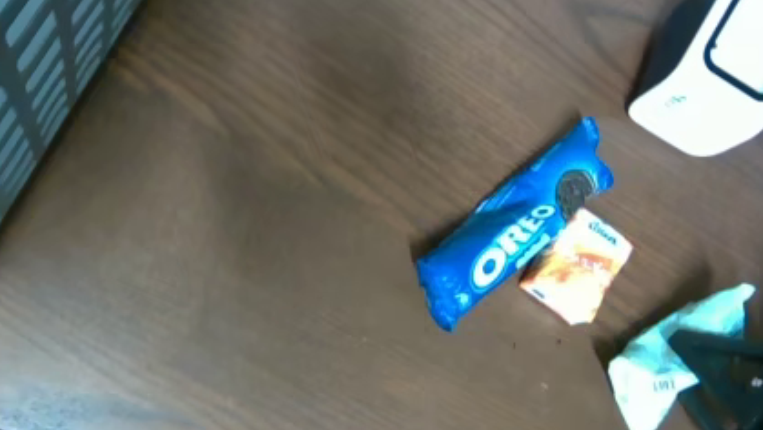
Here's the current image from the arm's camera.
required jaw opening for the blue packet at (518, 219): 0.054 m
